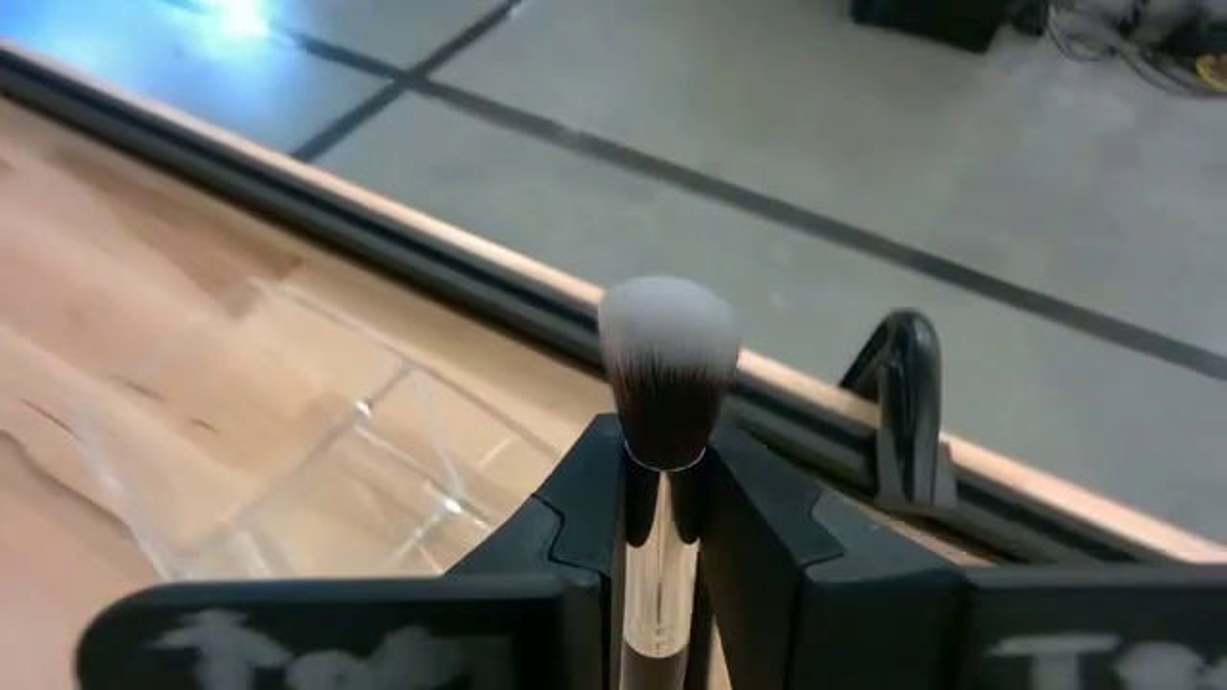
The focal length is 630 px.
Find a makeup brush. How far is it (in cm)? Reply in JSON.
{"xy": [671, 342], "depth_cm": 9.2}
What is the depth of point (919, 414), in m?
0.206
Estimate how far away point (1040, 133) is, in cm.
178.9
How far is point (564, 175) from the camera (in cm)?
160.1
